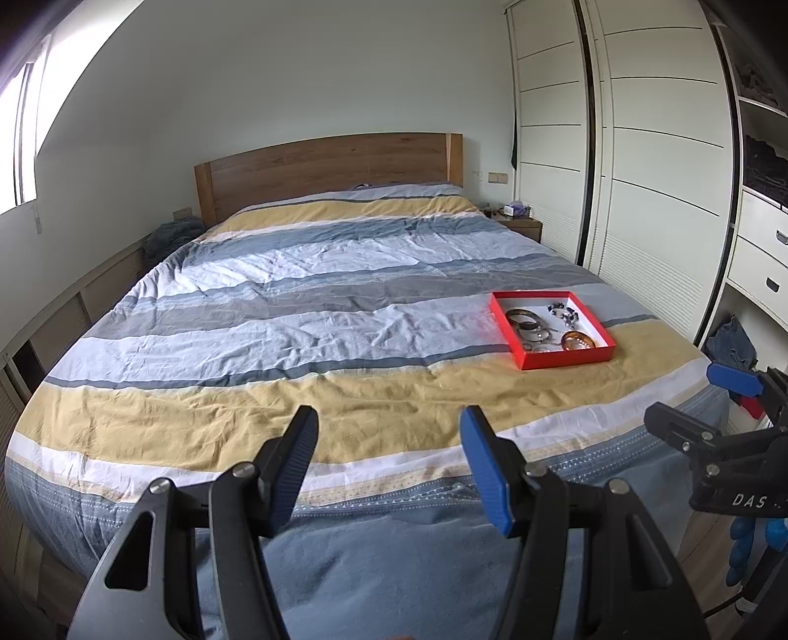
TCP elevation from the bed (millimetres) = 212
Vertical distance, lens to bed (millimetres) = 312
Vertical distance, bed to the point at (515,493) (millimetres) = 236
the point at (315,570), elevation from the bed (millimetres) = 42
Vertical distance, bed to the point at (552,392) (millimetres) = 0
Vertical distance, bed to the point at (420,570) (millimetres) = 52
